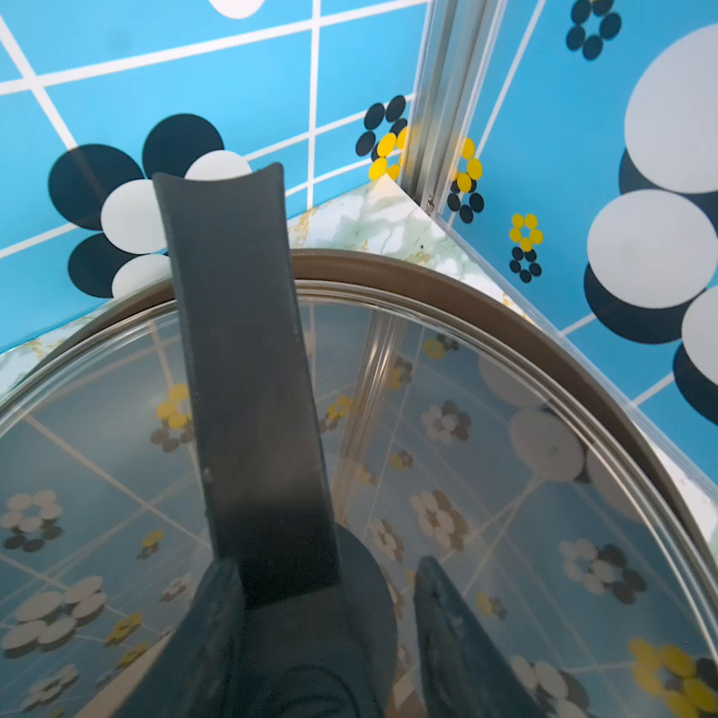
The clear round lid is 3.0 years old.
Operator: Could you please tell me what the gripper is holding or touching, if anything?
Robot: The gripper's fingers are on either side of a dark upright handle, though it isn't clear whether they are touching it.
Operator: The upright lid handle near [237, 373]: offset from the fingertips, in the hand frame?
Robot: The upright lid handle near [237, 373] is 2.1 centimetres to the left, 3.9 centimetres up and 2.5 centimetres forward.
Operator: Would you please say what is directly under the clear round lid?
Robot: A round vessel with a brown rim is under the clear lid.
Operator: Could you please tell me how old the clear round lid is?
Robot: 3.0 years
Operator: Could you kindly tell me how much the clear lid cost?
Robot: I'm sorry, but the lid's price can't be told from the photo.
